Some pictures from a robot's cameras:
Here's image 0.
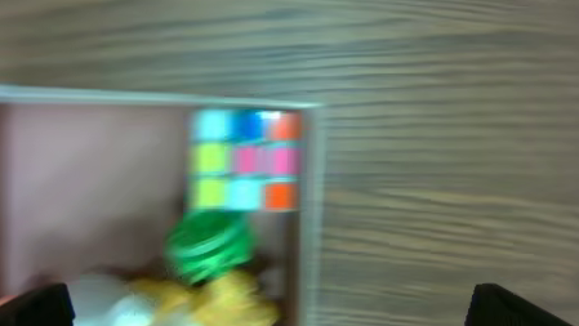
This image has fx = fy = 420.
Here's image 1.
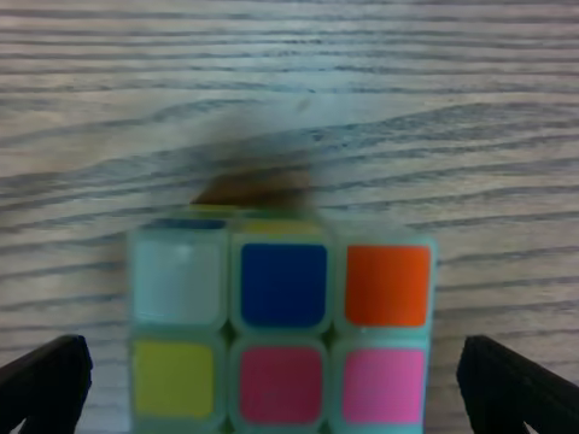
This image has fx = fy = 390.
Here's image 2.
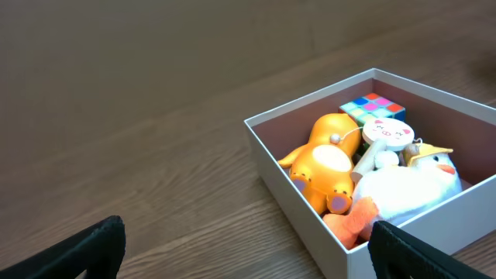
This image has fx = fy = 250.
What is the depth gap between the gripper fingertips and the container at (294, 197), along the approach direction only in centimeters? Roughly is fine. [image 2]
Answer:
roughly 10 cm
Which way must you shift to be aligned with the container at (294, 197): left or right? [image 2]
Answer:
right
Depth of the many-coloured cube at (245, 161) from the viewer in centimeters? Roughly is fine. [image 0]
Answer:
roughly 23 cm
